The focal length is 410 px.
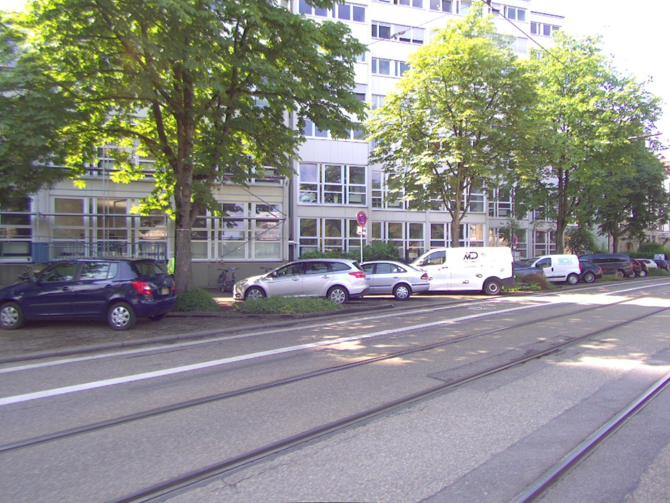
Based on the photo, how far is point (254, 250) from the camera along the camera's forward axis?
70.0ft

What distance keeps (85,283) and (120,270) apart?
0.73 m

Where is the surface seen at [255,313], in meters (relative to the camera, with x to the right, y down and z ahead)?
(-1.97, 1.47, 10.22)

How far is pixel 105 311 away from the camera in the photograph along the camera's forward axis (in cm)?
1003

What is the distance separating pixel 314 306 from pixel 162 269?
148 inches

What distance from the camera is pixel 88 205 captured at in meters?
21.8

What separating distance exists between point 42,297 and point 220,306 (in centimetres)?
386

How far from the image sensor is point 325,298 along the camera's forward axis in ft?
37.0

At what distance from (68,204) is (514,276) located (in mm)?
20182

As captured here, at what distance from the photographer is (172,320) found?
29.7ft

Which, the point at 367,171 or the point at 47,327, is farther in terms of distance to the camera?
the point at 367,171

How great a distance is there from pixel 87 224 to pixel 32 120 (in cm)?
1570

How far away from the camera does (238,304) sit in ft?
36.0

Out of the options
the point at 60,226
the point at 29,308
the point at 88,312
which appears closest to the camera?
the point at 29,308

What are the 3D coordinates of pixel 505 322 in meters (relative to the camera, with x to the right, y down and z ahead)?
(3.76, 1.50, 9.11)

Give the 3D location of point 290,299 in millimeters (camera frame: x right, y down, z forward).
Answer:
(-1171, 1235, 10926)

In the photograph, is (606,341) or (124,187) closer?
(606,341)

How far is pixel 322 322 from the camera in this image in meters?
9.29

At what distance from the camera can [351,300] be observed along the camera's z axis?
11.9 m

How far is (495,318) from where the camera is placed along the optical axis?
31.9ft

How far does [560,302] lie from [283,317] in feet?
29.1

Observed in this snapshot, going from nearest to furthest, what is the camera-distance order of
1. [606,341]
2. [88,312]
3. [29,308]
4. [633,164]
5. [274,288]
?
1. [606,341]
2. [29,308]
3. [88,312]
4. [274,288]
5. [633,164]

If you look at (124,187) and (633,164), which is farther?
(633,164)
